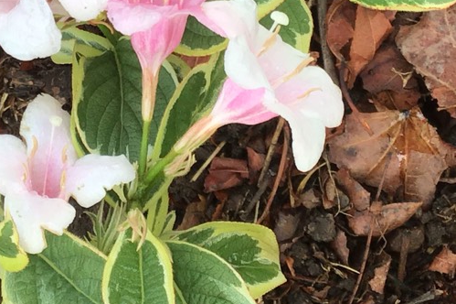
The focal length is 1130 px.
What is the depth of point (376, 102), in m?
0.29
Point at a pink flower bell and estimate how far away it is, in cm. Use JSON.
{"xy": [267, 84], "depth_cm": 19.1}
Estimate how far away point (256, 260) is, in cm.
24.6
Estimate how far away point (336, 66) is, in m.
0.29
